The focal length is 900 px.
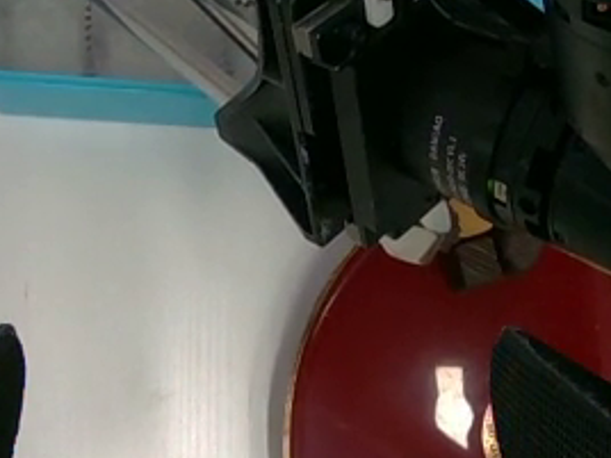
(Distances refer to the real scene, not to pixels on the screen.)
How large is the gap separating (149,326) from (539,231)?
0.261 m

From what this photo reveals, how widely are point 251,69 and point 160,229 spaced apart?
9.6cm

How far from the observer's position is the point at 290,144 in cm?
31.7

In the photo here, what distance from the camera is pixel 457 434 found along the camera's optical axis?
1.581 ft

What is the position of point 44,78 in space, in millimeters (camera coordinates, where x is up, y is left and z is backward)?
(69, 121, -410)

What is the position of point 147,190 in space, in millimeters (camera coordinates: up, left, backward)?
(20, 83, -468)

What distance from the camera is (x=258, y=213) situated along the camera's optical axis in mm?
481

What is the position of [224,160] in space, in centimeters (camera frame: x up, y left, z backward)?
(3.7, 4.4, -48.0)

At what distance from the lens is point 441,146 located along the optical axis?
25.2 cm

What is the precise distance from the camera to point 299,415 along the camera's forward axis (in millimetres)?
456

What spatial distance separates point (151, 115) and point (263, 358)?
139 mm

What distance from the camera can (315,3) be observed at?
24.6 cm

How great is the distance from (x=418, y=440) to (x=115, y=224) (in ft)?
0.643

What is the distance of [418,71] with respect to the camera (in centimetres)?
25.5

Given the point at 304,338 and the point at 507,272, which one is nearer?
the point at 304,338

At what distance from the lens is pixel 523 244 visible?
1.621 feet

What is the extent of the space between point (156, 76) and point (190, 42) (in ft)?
0.085

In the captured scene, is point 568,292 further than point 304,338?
Yes

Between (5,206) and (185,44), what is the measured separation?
12.7 centimetres

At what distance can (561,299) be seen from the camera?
510 millimetres
